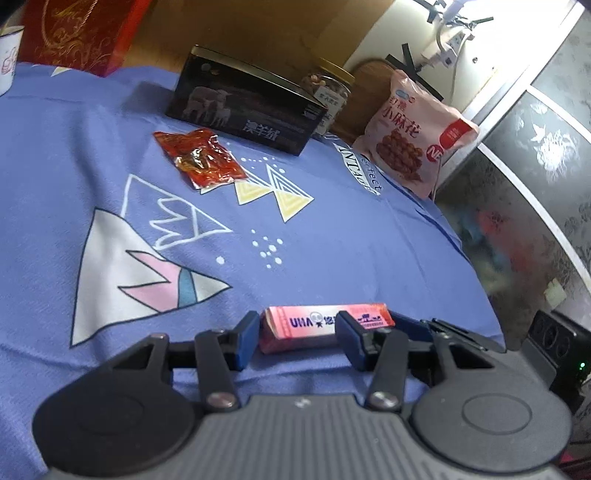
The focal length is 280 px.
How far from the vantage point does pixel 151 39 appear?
32.5 centimetres

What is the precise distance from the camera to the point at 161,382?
6.1 cm

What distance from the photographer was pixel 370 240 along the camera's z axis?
332 mm

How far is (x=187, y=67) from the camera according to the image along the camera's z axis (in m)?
0.237

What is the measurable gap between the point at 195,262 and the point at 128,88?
29.1 cm

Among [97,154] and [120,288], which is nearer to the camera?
[120,288]

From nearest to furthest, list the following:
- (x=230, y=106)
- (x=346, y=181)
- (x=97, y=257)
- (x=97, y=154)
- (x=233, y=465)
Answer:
(x=233, y=465), (x=97, y=257), (x=97, y=154), (x=230, y=106), (x=346, y=181)

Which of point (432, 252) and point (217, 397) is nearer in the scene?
point (217, 397)

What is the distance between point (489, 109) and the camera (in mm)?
599

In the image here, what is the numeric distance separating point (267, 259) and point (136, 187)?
0.390 feet

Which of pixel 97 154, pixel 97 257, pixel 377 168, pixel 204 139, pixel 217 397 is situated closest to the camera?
pixel 217 397

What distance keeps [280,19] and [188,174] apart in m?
0.399

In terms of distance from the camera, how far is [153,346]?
0.080 meters

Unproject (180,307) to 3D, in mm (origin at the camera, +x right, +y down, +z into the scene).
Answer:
(-71, 31, 147)

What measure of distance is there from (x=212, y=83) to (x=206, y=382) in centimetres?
31.3

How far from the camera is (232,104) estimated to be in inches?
11.47

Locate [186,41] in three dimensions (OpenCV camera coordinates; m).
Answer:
(-0.211, -0.387, 0.357)

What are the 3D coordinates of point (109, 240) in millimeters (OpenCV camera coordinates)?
(-117, -8, 138)

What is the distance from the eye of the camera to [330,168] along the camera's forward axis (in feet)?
1.398

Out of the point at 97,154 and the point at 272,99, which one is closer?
the point at 97,154

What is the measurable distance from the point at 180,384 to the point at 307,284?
131mm

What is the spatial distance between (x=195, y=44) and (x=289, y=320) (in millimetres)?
509

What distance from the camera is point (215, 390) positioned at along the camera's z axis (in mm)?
63
